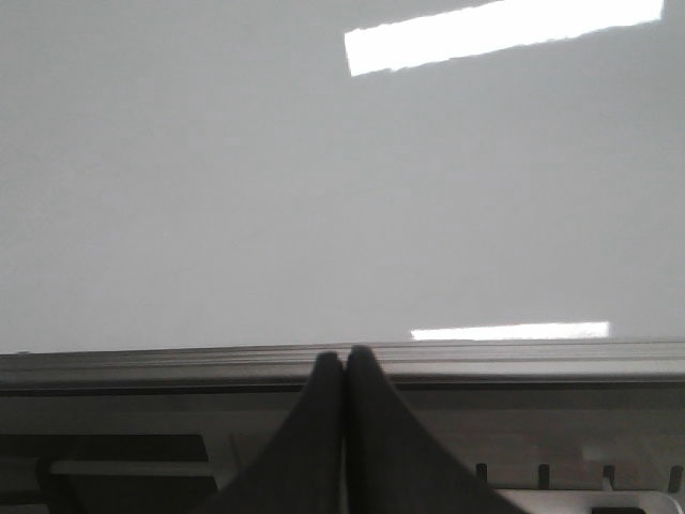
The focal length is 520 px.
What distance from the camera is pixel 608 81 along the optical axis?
11.48 inches

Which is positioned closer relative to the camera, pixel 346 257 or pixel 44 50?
pixel 346 257

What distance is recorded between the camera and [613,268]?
0.275m

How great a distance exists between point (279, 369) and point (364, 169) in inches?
4.95

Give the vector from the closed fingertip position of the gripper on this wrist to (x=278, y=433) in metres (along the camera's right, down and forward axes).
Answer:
(-0.011, -0.003, -0.036)

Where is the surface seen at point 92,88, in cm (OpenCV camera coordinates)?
(-17.2, -10.6, 35.7)

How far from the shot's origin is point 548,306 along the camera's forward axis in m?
0.278

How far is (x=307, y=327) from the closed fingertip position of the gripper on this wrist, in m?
0.186

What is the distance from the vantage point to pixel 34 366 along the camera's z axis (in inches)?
12.98

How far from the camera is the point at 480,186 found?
29.5 centimetres

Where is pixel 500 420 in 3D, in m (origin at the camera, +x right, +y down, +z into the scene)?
(0.090, 0.102, 0.309)

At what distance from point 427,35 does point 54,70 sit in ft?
0.841

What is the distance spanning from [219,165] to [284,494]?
28.5 centimetres

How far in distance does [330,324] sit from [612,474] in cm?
21.3

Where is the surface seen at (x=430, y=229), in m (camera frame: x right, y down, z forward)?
(0.047, -0.009, 0.296)

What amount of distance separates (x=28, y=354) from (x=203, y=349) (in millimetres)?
118

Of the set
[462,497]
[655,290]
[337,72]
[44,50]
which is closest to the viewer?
[462,497]

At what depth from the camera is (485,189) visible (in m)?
0.294

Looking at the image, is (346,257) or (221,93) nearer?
(346,257)

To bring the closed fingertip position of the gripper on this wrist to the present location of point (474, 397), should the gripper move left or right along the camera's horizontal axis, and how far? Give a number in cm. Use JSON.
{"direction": "right", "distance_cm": 6.9}

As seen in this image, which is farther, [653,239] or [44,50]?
[44,50]

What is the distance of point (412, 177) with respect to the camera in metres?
0.303

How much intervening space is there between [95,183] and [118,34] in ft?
0.345

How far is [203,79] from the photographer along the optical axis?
342 mm

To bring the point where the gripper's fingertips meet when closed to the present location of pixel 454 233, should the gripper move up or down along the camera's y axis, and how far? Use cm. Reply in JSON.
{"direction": "up", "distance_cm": 3.8}

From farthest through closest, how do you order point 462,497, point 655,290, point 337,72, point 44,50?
point 44,50, point 337,72, point 655,290, point 462,497

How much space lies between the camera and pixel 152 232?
329 mm
